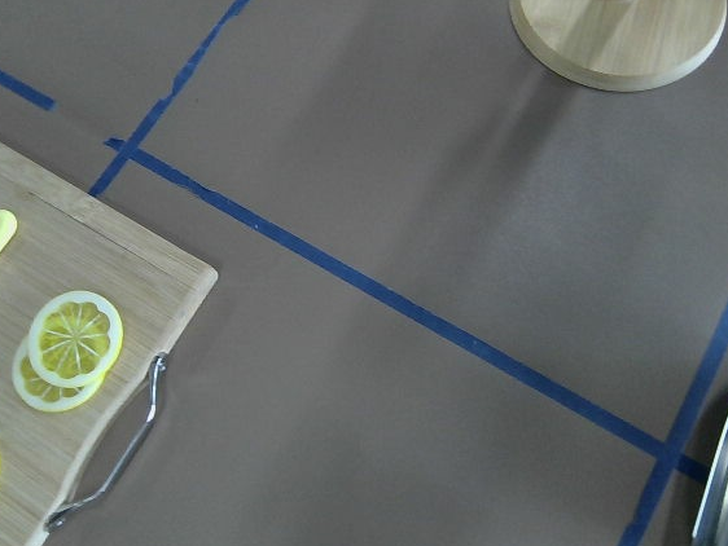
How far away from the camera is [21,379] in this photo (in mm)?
361

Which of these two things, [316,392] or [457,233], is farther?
[457,233]

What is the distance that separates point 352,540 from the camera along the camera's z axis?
345 millimetres

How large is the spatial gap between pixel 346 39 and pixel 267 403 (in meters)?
0.266

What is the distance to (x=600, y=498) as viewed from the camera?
0.344 m

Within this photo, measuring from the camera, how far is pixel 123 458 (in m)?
0.360

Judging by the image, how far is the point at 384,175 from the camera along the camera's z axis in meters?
0.406

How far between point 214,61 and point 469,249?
0.765ft

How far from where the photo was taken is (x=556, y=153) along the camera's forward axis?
0.404m

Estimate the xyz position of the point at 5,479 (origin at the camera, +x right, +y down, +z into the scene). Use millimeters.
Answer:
(-209, 121, 348)

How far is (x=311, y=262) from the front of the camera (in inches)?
15.42

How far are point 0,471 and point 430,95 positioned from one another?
1.190 ft

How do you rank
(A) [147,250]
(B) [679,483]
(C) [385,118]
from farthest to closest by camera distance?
(C) [385,118]
(A) [147,250]
(B) [679,483]

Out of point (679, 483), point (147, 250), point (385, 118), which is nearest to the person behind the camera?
point (679, 483)

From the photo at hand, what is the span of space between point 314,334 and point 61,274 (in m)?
0.167

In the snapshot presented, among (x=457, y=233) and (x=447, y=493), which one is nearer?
(x=447, y=493)

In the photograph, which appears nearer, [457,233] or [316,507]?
[316,507]

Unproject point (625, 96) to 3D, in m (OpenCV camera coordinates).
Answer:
(0.180, -0.122, 0.413)

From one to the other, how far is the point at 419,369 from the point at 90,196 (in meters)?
0.245

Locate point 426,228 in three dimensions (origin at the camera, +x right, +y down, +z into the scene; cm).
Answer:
(4.1, -2.9, 39.4)

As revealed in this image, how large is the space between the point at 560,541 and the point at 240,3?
16.79 inches

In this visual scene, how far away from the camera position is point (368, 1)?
1.463ft

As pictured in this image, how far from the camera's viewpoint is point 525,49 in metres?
0.427
